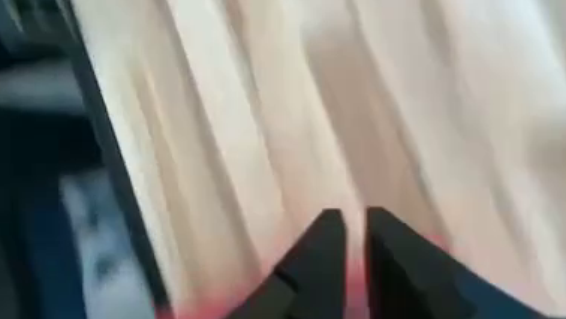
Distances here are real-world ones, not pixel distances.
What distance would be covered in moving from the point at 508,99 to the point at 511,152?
0.090 ft

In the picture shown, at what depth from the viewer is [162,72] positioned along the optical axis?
359mm

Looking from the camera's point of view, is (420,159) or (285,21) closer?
(420,159)

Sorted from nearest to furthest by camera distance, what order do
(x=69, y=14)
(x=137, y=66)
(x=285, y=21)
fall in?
1. (x=285, y=21)
2. (x=137, y=66)
3. (x=69, y=14)

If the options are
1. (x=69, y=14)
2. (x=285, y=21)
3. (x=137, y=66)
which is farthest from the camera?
(x=69, y=14)

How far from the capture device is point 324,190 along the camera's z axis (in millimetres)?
307

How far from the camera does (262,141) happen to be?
12.79 inches

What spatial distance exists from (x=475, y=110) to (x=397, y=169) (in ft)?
0.181

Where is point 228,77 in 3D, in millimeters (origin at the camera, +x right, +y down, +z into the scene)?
(-36, -56, 330)

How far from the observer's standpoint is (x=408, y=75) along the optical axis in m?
0.269

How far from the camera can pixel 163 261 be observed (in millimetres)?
387

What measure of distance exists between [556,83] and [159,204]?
0.925 ft

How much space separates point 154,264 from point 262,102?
6.52 inches

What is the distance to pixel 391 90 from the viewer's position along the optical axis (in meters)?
0.275

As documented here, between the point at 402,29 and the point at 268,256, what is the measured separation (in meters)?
0.172

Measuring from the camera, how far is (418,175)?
0.275 m

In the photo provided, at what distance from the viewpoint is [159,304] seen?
15.59 inches

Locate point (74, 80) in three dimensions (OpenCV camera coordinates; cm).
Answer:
(-17.3, -6.6, 41.1)

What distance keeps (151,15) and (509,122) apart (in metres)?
0.254

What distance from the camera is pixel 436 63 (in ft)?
0.854

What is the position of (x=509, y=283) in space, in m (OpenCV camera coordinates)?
(0.123, 0.067, 0.259)

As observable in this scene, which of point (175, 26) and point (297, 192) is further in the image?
point (175, 26)

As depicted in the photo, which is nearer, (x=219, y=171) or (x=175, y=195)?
(x=219, y=171)
